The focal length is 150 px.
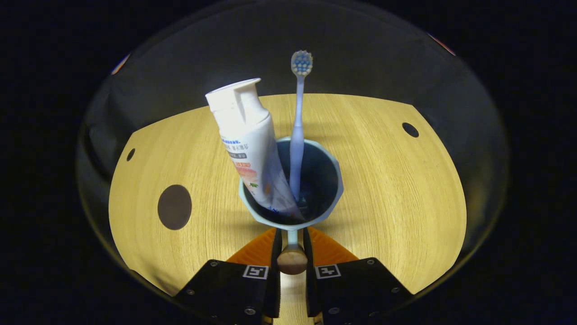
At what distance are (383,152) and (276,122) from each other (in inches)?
9.12

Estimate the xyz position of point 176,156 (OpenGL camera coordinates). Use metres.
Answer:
(-0.254, 0.024, -0.247)

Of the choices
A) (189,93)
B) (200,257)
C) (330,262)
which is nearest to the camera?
(330,262)

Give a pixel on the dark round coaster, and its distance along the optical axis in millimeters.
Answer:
[174,206], 193 millimeters

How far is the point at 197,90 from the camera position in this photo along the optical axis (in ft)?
0.943

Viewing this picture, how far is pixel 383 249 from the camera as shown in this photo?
0.153m

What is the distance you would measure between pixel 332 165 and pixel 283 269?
0.349ft

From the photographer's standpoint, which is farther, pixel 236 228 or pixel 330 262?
pixel 236 228

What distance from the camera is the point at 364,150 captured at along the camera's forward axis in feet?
0.800

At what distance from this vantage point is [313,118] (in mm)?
286

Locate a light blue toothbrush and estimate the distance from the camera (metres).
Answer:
(297, 135), 0.119 metres

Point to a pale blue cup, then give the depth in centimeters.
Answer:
(335, 183), 11.8 centimeters

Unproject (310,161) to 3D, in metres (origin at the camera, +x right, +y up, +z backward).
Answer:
(0.023, 0.006, -0.156)

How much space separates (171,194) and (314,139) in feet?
1.002

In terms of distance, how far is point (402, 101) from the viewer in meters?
0.332

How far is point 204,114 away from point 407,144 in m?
0.519

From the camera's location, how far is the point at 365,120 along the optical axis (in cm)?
28.4

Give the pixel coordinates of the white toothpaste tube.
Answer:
[248, 144]

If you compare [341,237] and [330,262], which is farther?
[341,237]

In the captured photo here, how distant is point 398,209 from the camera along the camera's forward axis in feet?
0.606

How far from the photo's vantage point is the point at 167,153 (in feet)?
0.829
